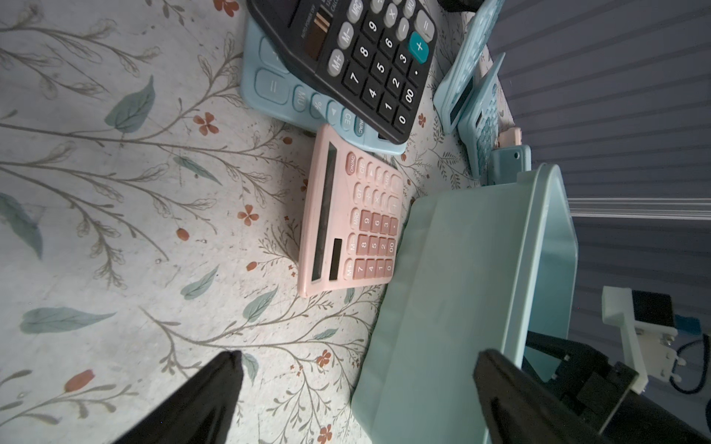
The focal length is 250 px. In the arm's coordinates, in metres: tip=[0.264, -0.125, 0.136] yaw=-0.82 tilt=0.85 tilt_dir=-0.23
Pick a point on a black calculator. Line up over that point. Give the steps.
Black calculator: pixel (356, 48)
Going straight down, the gripper lands at: (241, 290)
Gap right in the image: about 0.064 m
Gap up in the image: about 0.164 m
Image right, in the arm's axes = (cos(yaw), sin(yaw)) = (cos(-0.82), sin(-0.82)) = (0.682, -0.731)
Image up, in the arm's axes = (-sin(yaw), cos(yaw)) = (0.731, 0.682)
Move = gap right * image right + gap up * image up = 0.064 * (0.682, -0.731) + 0.164 * (0.731, 0.682) = (0.164, 0.065) m
Goal = tip + move = (0.264, -0.125) + (0.164, 0.065) = (0.428, -0.060) m
Length of the move = sqrt(0.164^2 + 0.065^2) = 0.176 m
Lined up to begin with (within 0.02 m)? 0.176 >= 0.02, so no
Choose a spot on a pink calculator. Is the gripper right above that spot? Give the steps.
Pink calculator: pixel (354, 195)
Going straight down, the gripper lands at: (241, 290)
Gap right in the image: about 0.088 m
Gap up in the image: about 0.068 m
Image right, in the arm's axes = (cos(yaw), sin(yaw)) = (cos(-0.82), sin(-0.82)) = (0.682, -0.731)
Image up, in the arm's axes = (-sin(yaw), cos(yaw)) = (0.731, 0.682)
Move = gap right * image right + gap up * image up = 0.088 * (0.682, -0.731) + 0.068 * (0.731, 0.682) = (0.110, -0.018) m
Goal = tip + move = (0.264, -0.125) + (0.110, -0.018) = (0.374, -0.143) m
Length of the move = sqrt(0.110^2 + (-0.018)^2) = 0.111 m
Lined up (within 0.02 m)? 0.111 >= 0.02, so no
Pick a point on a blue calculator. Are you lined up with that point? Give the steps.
Blue calculator: pixel (275, 93)
Going straight down, the gripper lands at: (241, 290)
Gap right in the image: about 0.019 m
Gap up in the image: about 0.133 m
Image right, in the arm's axes = (cos(yaw), sin(yaw)) = (cos(-0.82), sin(-0.82)) = (0.682, -0.731)
Image up, in the arm's axes = (-sin(yaw), cos(yaw)) = (0.731, 0.682)
Move = gap right * image right + gap up * image up = 0.019 * (0.682, -0.731) + 0.133 * (0.731, 0.682) = (0.110, 0.077) m
Goal = tip + move = (0.264, -0.125) + (0.110, 0.077) = (0.374, -0.048) m
Length of the move = sqrt(0.110^2 + 0.077^2) = 0.134 m
Lined up (within 0.02 m)? 0.134 >= 0.02, so no
